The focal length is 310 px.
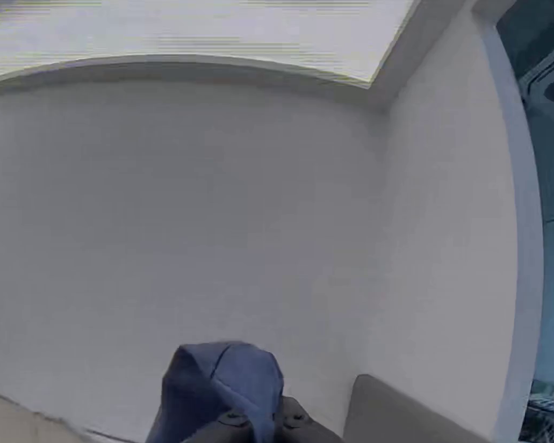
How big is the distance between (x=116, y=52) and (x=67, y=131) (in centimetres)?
50.8

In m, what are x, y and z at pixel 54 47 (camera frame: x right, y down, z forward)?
(-1.235, -1.072, 1.285)

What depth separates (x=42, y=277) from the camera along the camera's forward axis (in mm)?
1214

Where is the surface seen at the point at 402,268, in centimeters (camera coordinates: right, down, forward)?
(50.0, 17.2, 114.0)

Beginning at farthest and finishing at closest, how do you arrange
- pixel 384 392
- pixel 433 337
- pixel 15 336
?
pixel 15 336 → pixel 384 392 → pixel 433 337

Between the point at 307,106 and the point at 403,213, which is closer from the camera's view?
the point at 403,213

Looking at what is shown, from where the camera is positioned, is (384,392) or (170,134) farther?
(170,134)

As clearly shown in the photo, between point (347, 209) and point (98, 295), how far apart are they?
4.061ft

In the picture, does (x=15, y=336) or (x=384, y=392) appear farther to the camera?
(x=15, y=336)

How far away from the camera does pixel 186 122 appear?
1465 mm

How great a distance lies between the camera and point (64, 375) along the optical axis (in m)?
1.106

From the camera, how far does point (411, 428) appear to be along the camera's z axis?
2.276 feet

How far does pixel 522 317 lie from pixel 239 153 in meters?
1.290

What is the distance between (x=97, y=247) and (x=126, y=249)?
0.153m

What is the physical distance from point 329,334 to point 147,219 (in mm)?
982

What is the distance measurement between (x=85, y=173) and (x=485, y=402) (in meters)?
1.827

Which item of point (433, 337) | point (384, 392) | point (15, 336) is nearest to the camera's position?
point (433, 337)

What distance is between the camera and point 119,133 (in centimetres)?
142.5

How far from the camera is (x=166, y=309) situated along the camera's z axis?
1243 millimetres

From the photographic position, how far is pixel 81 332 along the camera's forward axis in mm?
1172

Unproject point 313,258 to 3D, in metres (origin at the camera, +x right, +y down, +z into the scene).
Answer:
(0.164, 0.164, 1.358)

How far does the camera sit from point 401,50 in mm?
1166

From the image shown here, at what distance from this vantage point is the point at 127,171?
138.0cm
